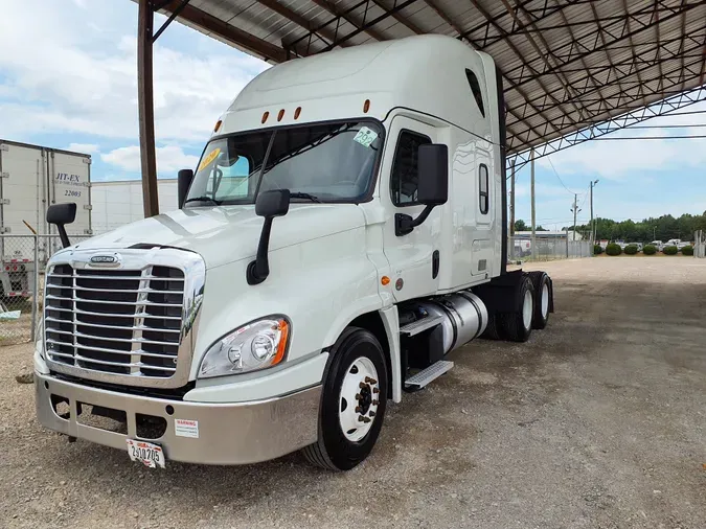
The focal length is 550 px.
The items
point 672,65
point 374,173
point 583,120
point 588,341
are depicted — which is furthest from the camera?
point 583,120

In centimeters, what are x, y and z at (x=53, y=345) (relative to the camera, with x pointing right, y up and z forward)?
(-193, -52, 356)

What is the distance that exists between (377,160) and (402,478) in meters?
2.32

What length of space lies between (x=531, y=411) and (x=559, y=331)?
14.8ft

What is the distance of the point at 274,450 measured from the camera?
10.5ft

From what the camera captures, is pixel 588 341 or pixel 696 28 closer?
pixel 588 341

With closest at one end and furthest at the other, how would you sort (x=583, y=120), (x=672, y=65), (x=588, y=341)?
(x=588, y=341) → (x=672, y=65) → (x=583, y=120)

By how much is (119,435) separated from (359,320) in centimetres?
177

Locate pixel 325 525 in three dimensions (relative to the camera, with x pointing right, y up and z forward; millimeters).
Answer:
(-157, -1506, 3188)

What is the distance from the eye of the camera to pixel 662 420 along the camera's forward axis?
4.90 meters

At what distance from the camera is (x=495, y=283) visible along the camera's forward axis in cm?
777

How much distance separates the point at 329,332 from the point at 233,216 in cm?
115

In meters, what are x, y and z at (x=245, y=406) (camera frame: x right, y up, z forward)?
(-0.59, -0.78, 3.04)

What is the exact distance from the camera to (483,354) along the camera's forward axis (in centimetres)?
753

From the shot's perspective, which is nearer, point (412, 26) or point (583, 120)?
point (412, 26)

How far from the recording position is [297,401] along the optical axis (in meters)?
3.26

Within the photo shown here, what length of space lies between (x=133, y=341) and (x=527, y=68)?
67.1 ft

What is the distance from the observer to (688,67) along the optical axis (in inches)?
987

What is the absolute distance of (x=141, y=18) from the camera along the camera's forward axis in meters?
9.53

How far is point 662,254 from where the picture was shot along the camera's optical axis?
6288cm

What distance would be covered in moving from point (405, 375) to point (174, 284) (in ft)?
7.61

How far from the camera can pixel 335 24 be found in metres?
13.2

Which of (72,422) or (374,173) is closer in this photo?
(72,422)
